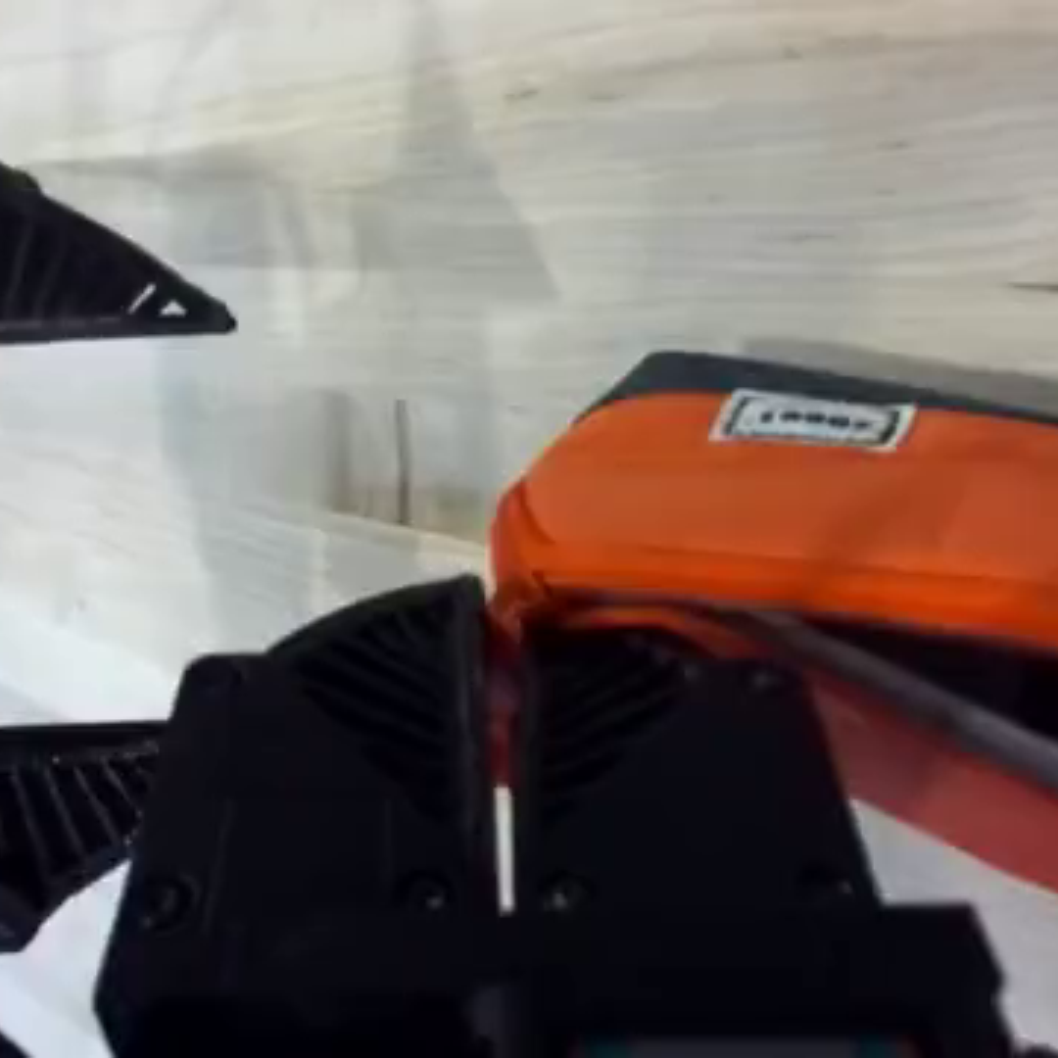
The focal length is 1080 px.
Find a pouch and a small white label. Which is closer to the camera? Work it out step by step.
Pouch: pixel (1003, 589), depth ≈ 18.5 cm
Small white label: pixel (815, 421), depth ≈ 22.3 cm
Compare the depths: 18.5 < 22.3
Answer: pouch
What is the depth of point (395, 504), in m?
0.394
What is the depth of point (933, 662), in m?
0.199
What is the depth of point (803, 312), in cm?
29.1
